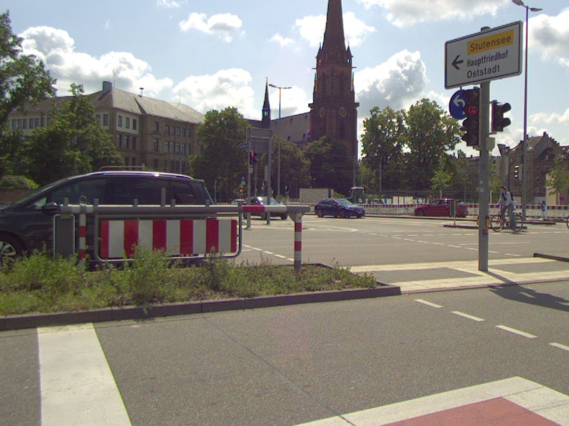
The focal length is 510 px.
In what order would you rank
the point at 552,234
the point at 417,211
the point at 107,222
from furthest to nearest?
the point at 417,211 → the point at 552,234 → the point at 107,222

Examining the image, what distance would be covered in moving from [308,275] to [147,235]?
8.04 feet

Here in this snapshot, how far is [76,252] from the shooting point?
7211 millimetres

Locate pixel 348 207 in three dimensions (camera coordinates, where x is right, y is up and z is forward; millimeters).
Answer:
(4842, 380, 38095)

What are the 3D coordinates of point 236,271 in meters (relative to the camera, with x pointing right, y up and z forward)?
(-0.67, -0.80, 7.34)

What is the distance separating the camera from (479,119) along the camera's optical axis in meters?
9.79

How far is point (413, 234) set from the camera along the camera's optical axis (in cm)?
1670

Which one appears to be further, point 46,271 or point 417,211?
point 417,211

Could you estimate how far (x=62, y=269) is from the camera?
6864 millimetres

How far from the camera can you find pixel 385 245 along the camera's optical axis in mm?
13121

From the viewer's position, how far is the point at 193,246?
25.9 feet

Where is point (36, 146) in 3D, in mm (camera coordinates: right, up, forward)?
(-27814, 7225, 59005)

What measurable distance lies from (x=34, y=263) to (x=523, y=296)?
6.76m

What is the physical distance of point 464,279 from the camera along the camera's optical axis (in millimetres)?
8436

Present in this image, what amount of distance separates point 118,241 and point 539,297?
6003 mm

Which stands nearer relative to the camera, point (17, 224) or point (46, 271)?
point (46, 271)

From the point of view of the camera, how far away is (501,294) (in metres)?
7.38

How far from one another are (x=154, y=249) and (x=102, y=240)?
29.5 inches

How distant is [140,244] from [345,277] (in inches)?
120

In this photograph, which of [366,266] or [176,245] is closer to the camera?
[176,245]

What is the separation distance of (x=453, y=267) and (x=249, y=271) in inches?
162

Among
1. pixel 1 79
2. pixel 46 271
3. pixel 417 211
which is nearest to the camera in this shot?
pixel 46 271

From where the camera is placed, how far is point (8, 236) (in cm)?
817
